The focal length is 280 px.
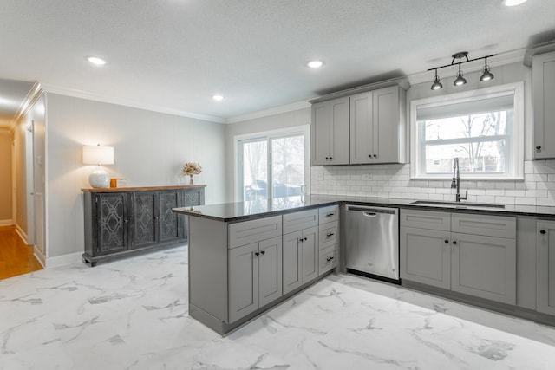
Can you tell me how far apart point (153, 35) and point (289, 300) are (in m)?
2.75

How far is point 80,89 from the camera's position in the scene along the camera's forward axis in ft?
13.0

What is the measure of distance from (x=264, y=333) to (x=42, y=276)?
303 cm

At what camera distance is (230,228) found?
2.14m

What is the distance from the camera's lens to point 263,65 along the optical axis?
10.3 ft

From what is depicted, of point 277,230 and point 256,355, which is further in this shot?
point 277,230

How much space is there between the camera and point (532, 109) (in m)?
2.64

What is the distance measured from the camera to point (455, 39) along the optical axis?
2559 millimetres

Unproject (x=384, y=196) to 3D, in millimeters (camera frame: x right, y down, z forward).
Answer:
(1456, 153, 3818)

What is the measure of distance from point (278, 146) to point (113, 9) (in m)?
3.38

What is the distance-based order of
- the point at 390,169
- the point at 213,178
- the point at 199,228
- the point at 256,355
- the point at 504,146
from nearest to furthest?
the point at 256,355 < the point at 199,228 < the point at 504,146 < the point at 390,169 < the point at 213,178

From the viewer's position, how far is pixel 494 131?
121 inches

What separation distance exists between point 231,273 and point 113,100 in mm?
3680

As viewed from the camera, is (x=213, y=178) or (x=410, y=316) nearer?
(x=410, y=316)

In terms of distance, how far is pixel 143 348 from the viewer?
202cm

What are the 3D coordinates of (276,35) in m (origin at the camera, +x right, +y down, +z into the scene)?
(-0.01, -1.32, 2.47)

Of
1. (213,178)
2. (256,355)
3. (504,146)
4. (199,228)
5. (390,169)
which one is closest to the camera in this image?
(256,355)

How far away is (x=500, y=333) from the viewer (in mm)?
2219

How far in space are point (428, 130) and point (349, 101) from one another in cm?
106

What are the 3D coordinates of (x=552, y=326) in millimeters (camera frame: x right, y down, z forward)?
(2265, 1163, 2311)

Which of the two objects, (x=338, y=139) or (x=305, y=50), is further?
(x=338, y=139)

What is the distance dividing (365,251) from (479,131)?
1876 mm

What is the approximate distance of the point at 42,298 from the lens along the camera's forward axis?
284cm
